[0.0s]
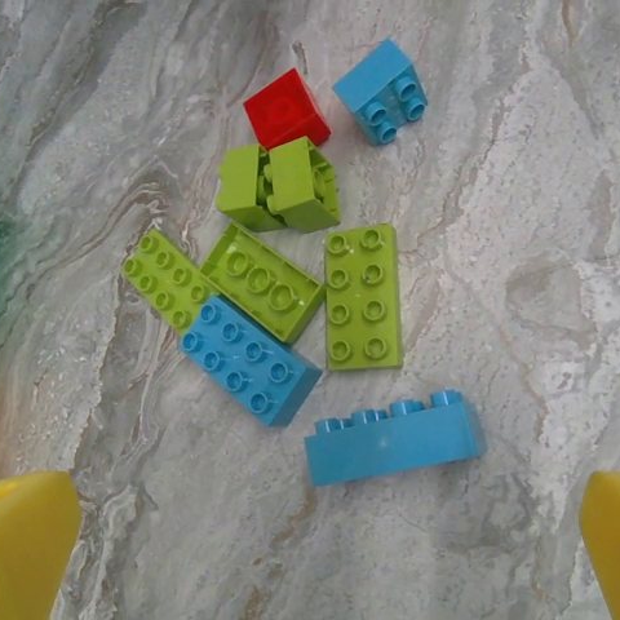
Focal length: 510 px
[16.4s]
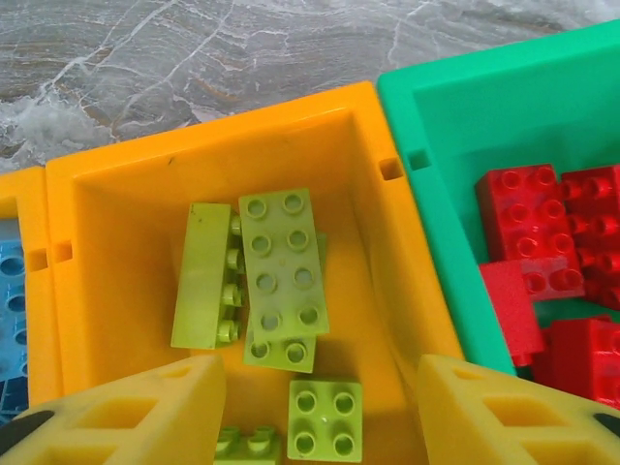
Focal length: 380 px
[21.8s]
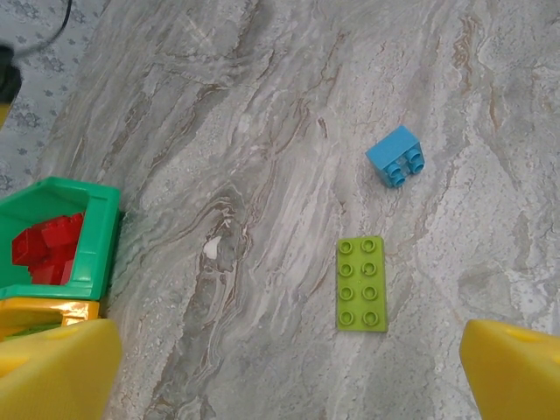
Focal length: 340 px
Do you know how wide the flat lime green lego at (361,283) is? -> ~3.2 cm
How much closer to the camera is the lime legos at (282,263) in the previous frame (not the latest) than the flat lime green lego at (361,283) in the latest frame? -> 6.8 cm
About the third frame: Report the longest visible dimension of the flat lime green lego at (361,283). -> ~6.3 cm
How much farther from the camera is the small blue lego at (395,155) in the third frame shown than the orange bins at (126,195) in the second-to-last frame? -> 8.4 cm
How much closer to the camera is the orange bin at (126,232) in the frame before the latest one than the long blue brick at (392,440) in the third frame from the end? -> 2.9 cm
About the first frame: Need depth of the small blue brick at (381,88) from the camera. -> ~21.4 cm
